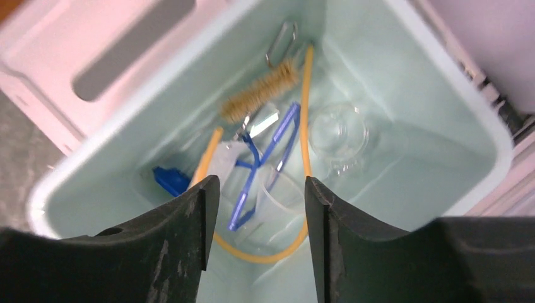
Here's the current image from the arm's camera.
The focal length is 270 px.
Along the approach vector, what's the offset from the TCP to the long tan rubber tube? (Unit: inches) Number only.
1
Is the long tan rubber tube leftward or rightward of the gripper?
left
